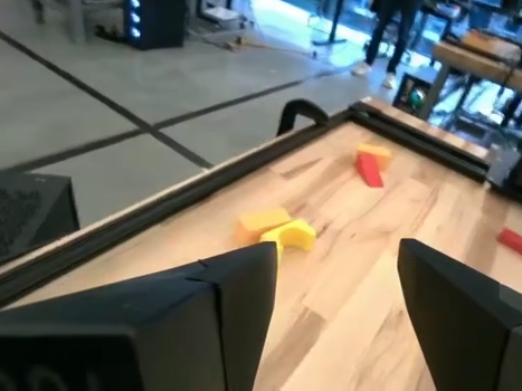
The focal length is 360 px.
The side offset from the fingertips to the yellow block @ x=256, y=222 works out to 0.066m left.
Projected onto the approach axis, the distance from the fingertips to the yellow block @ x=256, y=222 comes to 0.294m.
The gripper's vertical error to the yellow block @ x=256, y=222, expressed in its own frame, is 0.123m down.
